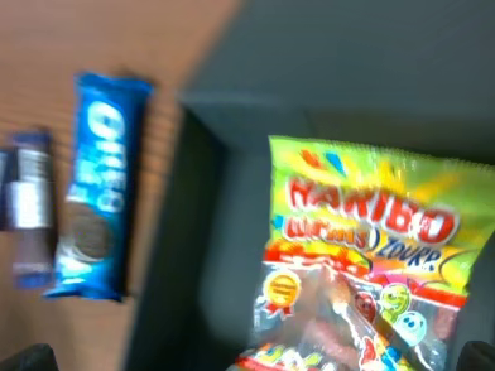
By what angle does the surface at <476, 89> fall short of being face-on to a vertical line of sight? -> 26 deg.
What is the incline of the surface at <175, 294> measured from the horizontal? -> 89 deg.
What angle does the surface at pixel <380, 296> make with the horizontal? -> 6 deg.
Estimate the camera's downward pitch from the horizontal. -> 64 deg.
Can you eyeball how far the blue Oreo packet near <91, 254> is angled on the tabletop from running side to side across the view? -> 86 deg.
